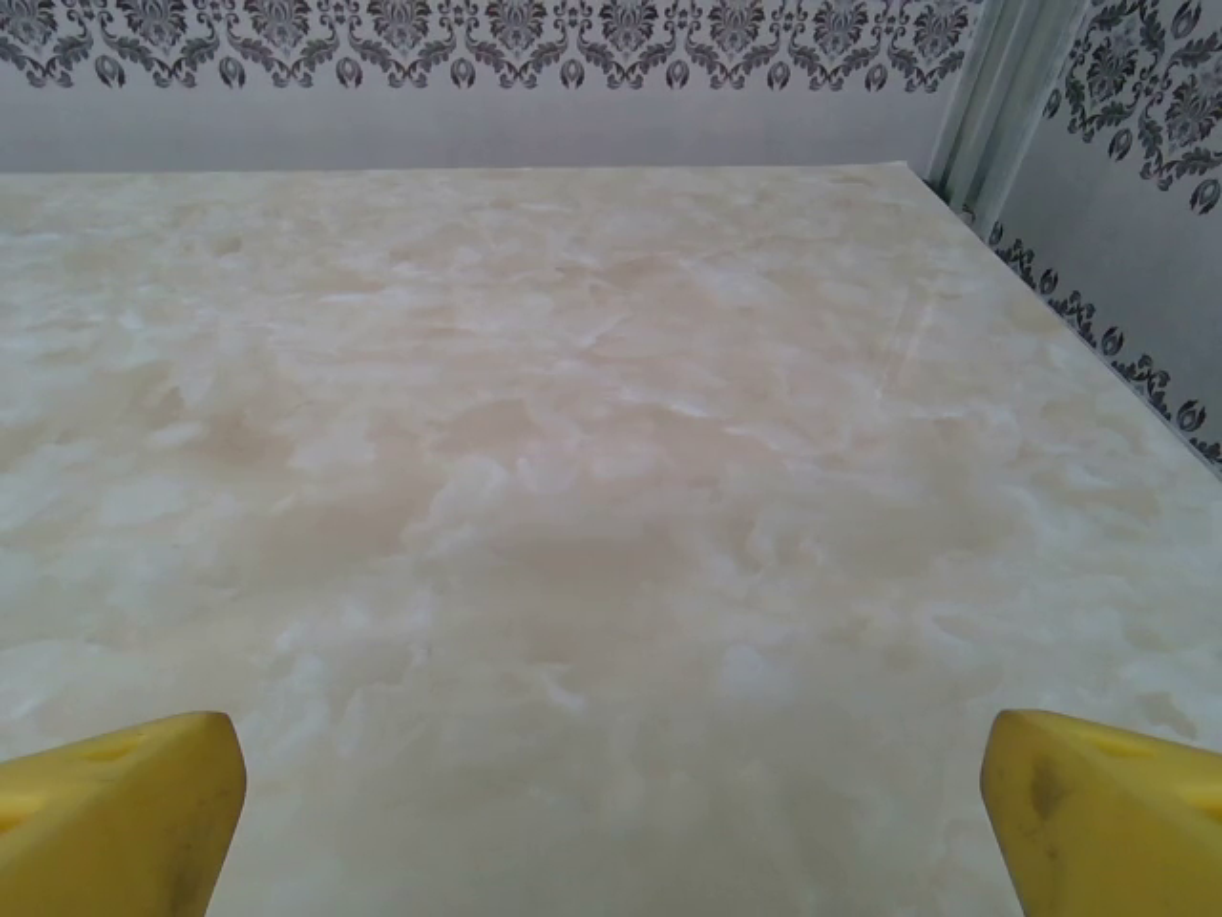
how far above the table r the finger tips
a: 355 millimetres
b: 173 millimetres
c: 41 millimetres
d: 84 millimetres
d
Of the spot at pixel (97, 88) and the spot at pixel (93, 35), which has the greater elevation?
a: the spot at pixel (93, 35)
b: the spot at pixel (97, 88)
a
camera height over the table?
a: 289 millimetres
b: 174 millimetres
b
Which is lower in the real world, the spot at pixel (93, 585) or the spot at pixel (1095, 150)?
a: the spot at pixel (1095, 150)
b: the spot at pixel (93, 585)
b
